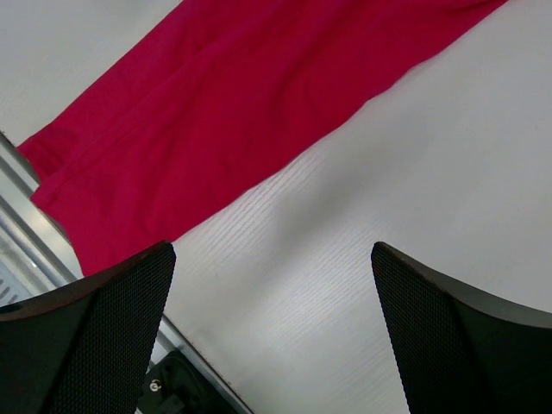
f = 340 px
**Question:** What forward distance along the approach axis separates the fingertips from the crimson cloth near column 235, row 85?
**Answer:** Something like 7.4 inches.

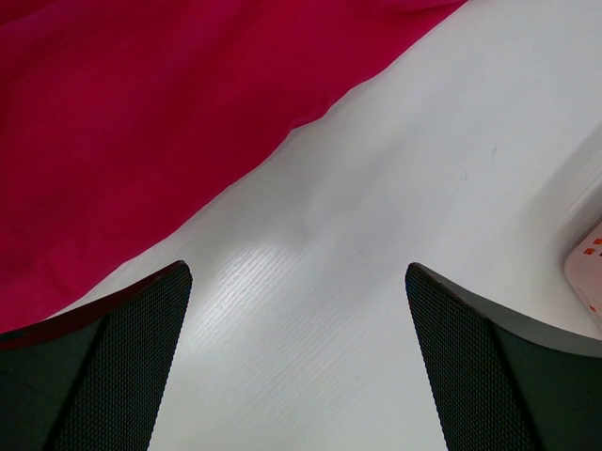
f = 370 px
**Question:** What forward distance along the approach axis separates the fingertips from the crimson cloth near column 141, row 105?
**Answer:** Something like 3.5 inches.

